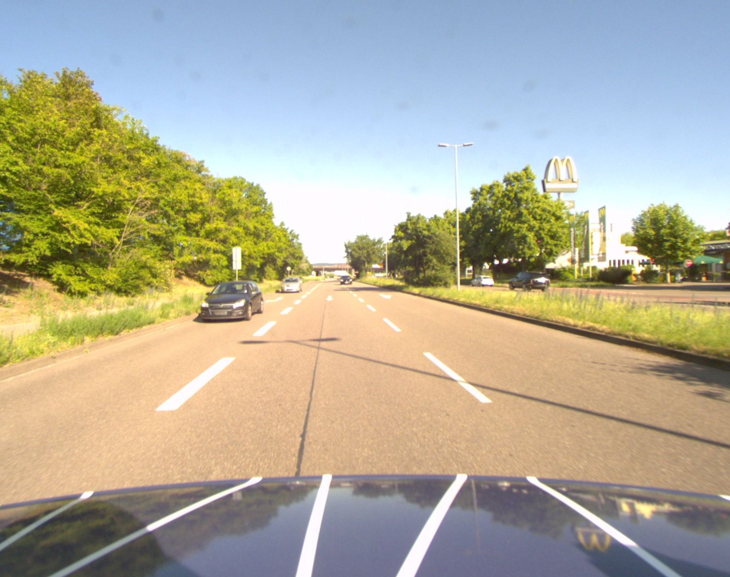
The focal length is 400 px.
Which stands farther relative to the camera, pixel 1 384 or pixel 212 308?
pixel 212 308

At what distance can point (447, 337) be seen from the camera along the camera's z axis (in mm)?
10225

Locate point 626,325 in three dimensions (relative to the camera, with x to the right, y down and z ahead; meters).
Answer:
(5.73, 0.81, 9.46)

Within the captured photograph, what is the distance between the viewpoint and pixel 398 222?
39.6m

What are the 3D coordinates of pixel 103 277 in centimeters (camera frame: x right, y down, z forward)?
(-1281, -54, 1827)

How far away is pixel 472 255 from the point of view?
75.1 meters

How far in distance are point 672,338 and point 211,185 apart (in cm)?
4104

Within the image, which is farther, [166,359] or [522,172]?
[522,172]

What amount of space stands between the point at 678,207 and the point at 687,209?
29.9 inches

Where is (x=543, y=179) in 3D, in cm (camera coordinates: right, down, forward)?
(2850, -1774, 6705)

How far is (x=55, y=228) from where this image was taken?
632 inches

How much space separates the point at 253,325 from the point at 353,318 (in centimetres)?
362

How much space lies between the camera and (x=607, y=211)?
4998cm

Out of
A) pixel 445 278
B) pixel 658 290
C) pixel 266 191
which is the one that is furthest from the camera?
pixel 266 191

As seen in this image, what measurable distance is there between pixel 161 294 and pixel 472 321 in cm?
1877

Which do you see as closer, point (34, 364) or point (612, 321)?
point (34, 364)

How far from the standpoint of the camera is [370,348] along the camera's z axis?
8899mm

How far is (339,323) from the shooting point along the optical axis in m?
13.1

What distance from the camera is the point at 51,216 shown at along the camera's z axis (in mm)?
16486

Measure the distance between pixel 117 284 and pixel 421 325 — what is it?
16.1 metres

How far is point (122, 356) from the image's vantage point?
8.48m

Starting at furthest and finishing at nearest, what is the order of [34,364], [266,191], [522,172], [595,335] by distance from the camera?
[522,172] > [266,191] > [595,335] > [34,364]

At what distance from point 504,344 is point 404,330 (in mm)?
2980
